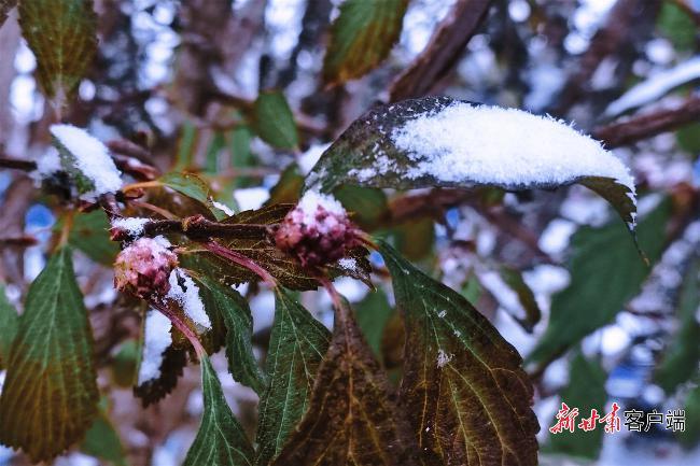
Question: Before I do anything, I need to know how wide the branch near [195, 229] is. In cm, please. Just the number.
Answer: 0.3

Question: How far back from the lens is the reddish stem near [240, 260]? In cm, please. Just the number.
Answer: 16.2

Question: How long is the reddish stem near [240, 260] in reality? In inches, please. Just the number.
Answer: 0.5

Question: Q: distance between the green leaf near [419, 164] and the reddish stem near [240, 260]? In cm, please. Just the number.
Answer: 3.3

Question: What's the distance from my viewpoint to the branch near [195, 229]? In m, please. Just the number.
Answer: 0.161

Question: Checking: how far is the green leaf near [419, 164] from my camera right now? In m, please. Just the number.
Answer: 0.151

